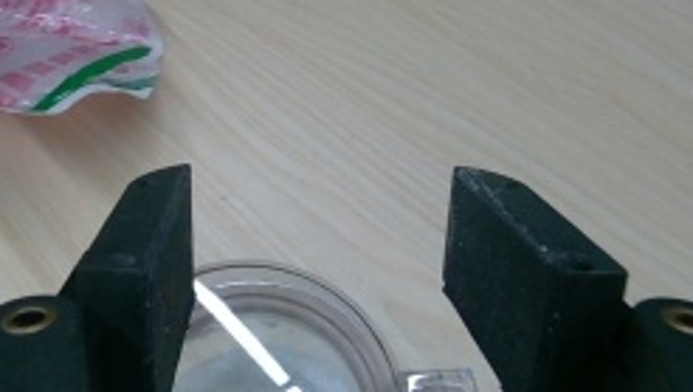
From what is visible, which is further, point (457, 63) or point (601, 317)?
point (457, 63)

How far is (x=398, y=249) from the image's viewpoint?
0.990 ft

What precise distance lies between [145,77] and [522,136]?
0.209 meters

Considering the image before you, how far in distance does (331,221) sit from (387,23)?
0.162 m

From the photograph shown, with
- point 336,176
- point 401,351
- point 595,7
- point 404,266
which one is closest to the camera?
point 401,351

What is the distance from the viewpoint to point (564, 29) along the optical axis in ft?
1.373

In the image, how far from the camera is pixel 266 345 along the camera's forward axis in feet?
0.645

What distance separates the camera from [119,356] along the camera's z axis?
0.070m

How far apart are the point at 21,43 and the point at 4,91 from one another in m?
0.041

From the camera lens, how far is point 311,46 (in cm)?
38.3

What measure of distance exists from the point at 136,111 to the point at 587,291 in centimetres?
30.5

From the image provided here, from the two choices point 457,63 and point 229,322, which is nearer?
point 229,322

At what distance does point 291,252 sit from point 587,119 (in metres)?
0.194

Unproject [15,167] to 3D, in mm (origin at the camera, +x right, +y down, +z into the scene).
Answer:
(-174, -15, 303)

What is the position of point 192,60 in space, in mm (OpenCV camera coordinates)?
(-94, -83, 364)

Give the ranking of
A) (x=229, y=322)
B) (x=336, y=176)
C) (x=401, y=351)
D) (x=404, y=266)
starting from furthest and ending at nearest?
(x=336, y=176)
(x=404, y=266)
(x=401, y=351)
(x=229, y=322)

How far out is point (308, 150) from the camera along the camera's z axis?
1.089 ft

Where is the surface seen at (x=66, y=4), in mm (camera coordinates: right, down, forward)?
(-156, -107, 321)

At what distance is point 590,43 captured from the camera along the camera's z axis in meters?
0.413

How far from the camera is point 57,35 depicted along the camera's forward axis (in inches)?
11.94

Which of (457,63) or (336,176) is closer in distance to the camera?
(336,176)

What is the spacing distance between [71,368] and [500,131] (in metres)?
0.324

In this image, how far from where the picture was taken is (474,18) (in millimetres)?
416
